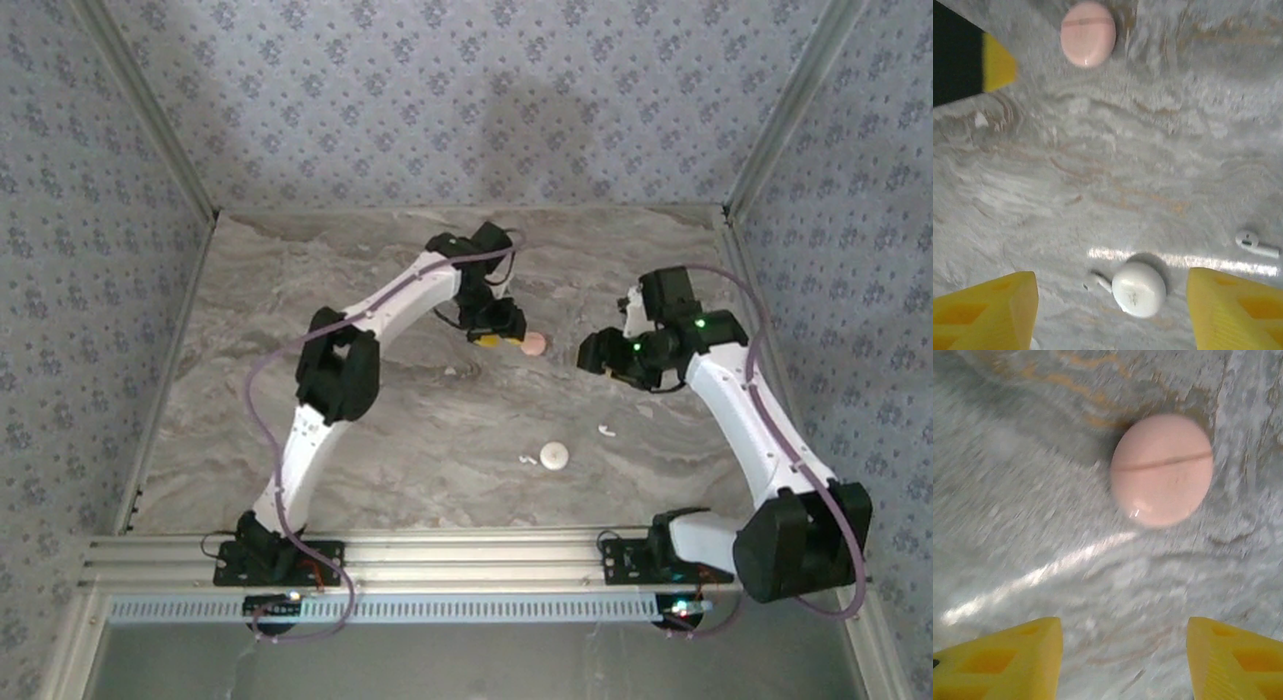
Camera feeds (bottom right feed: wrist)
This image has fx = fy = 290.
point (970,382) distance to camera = 10 centimetres
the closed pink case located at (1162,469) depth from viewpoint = 12 centimetres
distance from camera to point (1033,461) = 12 centimetres
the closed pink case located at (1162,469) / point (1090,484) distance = 3 centimetres
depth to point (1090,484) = 13 centimetres
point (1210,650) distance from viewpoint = 7 centimetres
